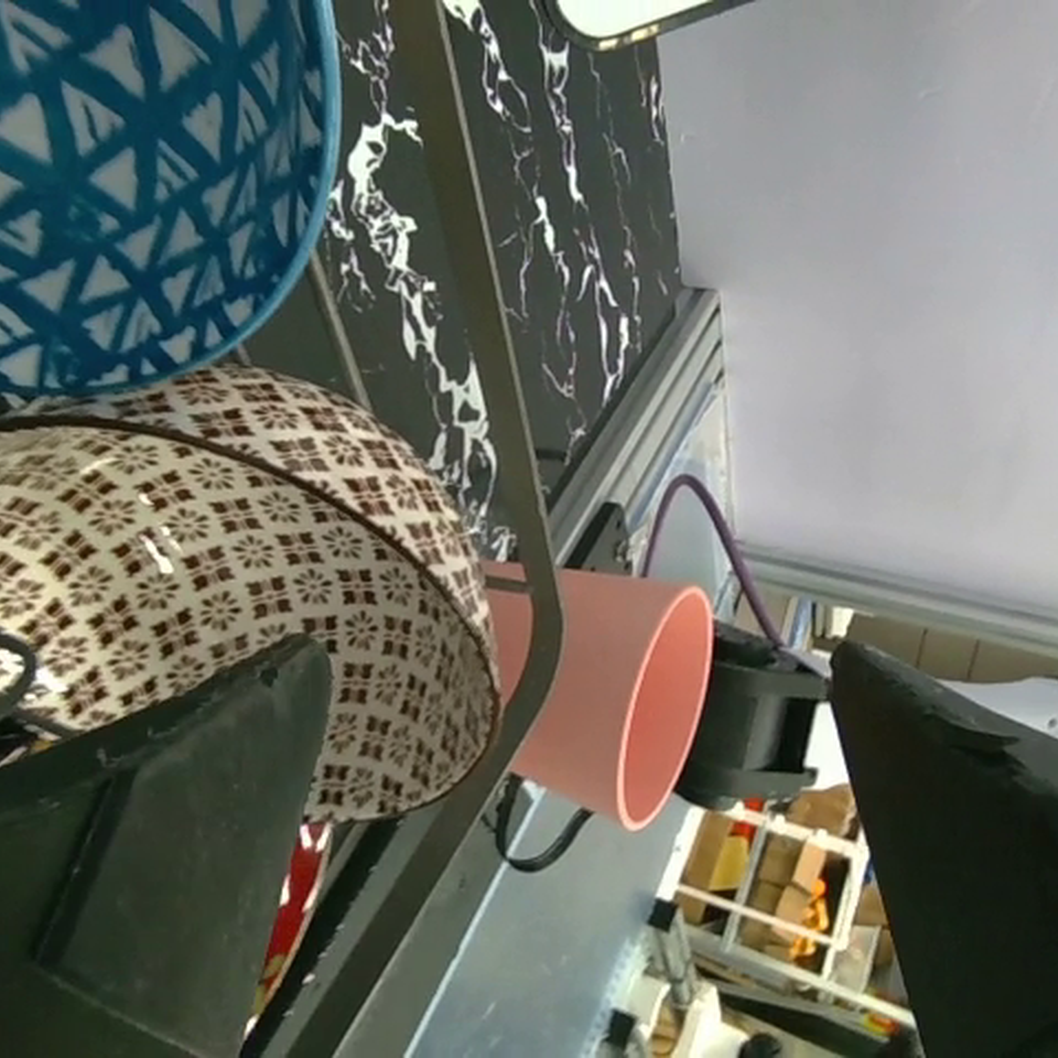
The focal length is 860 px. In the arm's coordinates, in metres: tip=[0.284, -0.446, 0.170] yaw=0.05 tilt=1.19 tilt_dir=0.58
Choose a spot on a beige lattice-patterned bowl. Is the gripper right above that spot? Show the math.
Beige lattice-patterned bowl: at (278, 419)
Going straight down, the gripper lands at: (16, 511)
Gap right in the image ≈ -0.011 m (as if seen from straight overhead; perspective puts the point's pixel right of the landing spot)
Gap up in the image ≈ 0.037 m
Image right, in the arm's axes = (cos(yaw), sin(yaw)) = (cos(0.05), sin(0.05)) = (0.999, 0.050)
Image up, in the arm's axes = (-sin(yaw), cos(yaw)) = (-0.050, 0.999)
Move = gap right · image right + gap up · image up = -0.011 · (0.999, 0.050) + 0.037 · (-0.050, 0.999) = (-0.013, 0.036) m
New position = tip + move = (0.284, -0.446) + (-0.013, 0.036) = (0.271, -0.410) m
Distance to move = √((-0.013)² + 0.036²) = 0.038 m
Lined up (within 0.02 m)? 0.038 ≥ 0.02, so no
